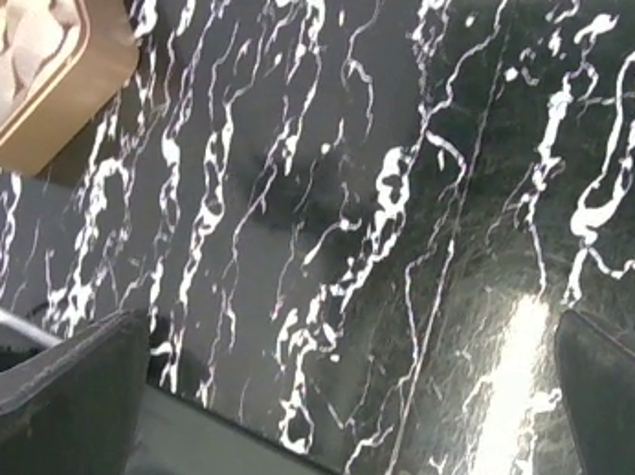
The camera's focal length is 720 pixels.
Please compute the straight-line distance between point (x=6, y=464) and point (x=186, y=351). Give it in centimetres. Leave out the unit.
45.5
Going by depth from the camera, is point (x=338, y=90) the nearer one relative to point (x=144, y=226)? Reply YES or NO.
YES
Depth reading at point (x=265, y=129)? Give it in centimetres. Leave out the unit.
53.2
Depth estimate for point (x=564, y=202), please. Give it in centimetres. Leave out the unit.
38.5
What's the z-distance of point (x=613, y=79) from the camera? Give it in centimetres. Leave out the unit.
38.0
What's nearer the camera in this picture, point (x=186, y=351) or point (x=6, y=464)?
point (x=6, y=464)
